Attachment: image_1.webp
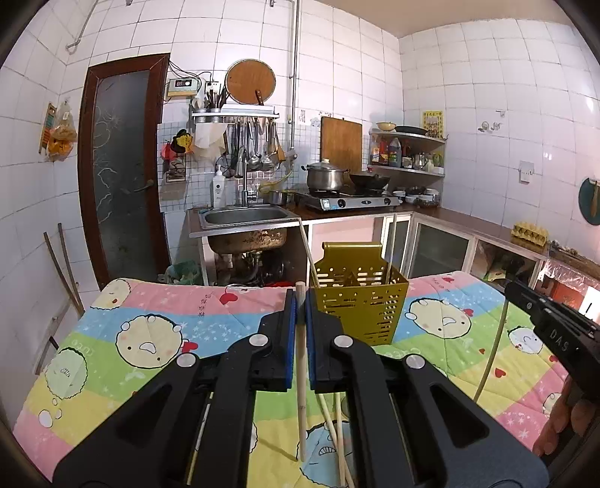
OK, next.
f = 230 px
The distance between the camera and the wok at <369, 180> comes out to 1.57 metres.
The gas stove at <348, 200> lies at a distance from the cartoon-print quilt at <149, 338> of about 1.29 metres.
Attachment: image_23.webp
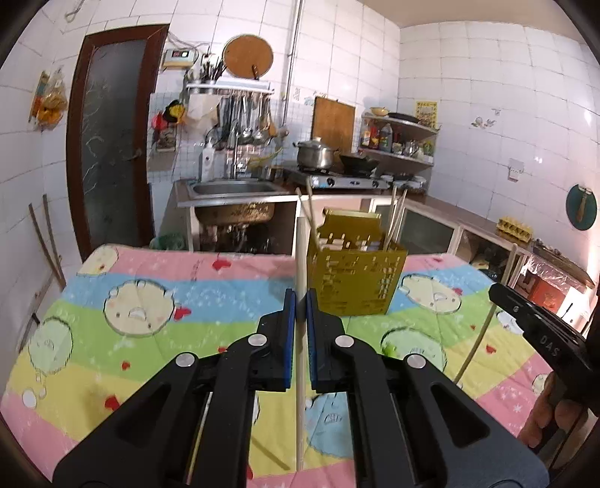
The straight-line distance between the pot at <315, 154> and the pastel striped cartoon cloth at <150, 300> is 1.28 metres.
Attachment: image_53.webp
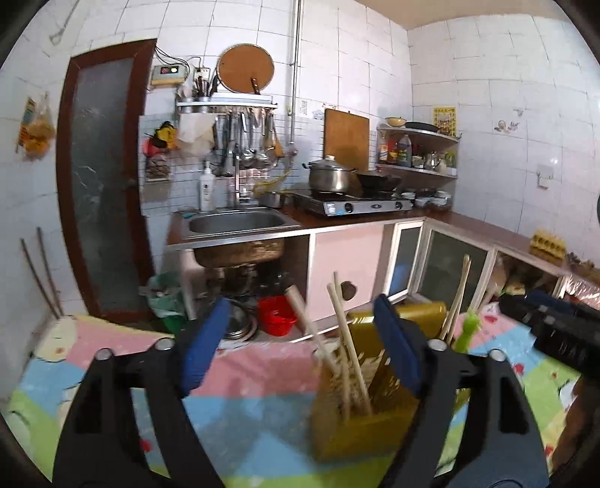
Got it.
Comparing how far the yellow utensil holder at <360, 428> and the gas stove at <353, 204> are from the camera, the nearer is the yellow utensil holder.
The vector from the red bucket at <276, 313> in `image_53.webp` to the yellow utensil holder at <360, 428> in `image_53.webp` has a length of 1.16 metres.
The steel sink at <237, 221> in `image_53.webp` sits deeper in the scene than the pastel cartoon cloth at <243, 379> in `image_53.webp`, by 0.84 metres.
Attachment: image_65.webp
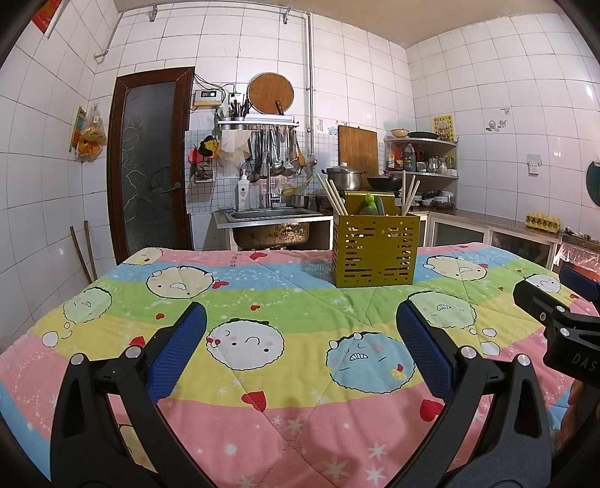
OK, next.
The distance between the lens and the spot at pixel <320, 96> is 1.69 metres.
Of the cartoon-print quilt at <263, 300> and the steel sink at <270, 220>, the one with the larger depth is the steel sink.
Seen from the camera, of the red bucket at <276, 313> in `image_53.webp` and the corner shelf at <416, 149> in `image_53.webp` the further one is the corner shelf.
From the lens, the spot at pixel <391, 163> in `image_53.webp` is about 1.77 metres away.
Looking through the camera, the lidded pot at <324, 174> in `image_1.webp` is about 1.41 metres away.
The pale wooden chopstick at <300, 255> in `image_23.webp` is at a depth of 0.14 metres.
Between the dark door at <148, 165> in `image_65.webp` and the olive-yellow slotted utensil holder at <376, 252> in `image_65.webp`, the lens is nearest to the olive-yellow slotted utensil holder.
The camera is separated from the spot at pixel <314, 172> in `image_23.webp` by 1.44 metres.
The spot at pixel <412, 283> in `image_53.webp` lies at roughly 1.59 metres from the camera.
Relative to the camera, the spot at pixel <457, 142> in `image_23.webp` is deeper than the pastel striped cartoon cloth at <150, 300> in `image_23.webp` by 1.29 metres.
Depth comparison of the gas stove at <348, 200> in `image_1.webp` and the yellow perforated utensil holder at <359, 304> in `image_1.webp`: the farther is the gas stove.
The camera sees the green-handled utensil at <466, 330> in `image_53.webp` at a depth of 0.16 metres.
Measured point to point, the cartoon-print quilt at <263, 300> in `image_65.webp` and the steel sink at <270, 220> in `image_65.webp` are 0.82 metres apart.
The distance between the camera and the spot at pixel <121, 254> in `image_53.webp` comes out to 1.15 metres.
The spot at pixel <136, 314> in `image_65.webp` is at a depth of 0.27 metres.
